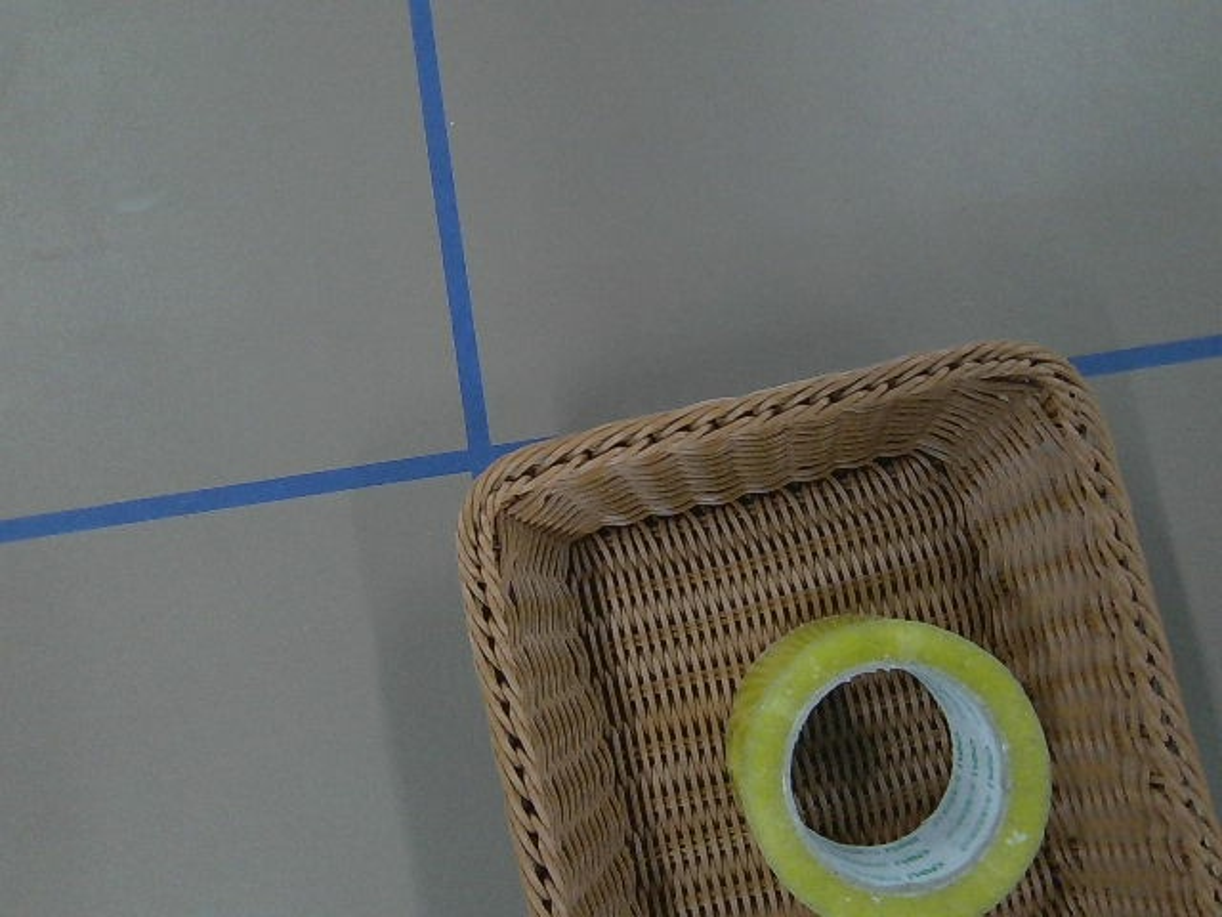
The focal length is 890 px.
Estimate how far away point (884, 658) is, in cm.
32.7
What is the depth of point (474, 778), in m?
0.384
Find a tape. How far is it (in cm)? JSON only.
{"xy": [974, 849], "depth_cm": 32.5}
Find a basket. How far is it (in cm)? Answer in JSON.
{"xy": [940, 488], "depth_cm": 38.8}
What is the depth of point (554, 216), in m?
0.418
